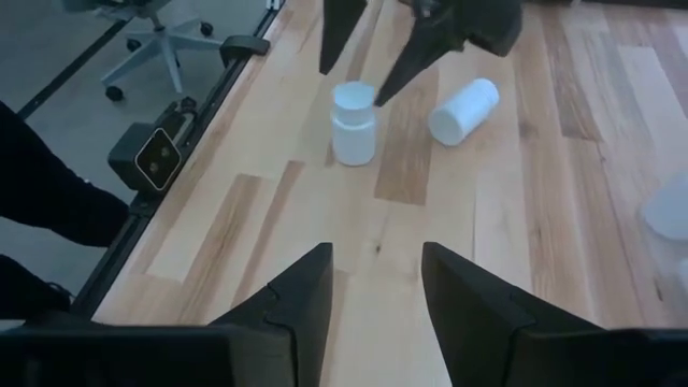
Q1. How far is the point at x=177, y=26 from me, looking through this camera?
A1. 172.8 cm.

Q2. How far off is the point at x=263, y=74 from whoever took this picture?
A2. 41.6 cm.

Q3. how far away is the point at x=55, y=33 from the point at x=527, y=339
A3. 282.2 cm.

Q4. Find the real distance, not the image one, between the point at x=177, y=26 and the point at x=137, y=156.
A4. 179.3 cm.

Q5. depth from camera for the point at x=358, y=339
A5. 24.6 cm.

